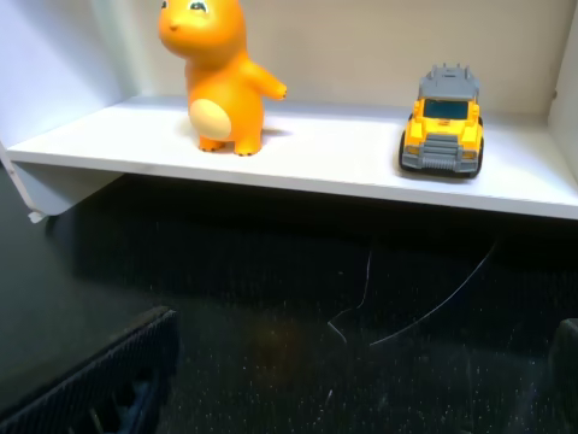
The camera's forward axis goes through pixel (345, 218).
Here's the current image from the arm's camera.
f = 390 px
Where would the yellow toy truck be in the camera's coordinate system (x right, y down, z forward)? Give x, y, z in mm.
71, -54, 280

